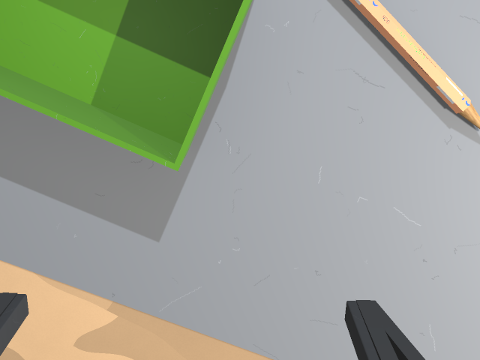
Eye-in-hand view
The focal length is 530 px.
Measured along the approach axis, the fingertips are short of the tray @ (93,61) by 121 millimeters.
From the hand's current position, the pencil is to the right.
Ignoring sideways offset, the pencil is ahead of the fingertips along the tool axis by 113 millimeters.
Before approaching the tray, the arm must first move 50 millimeters left and 44 millimeters up.
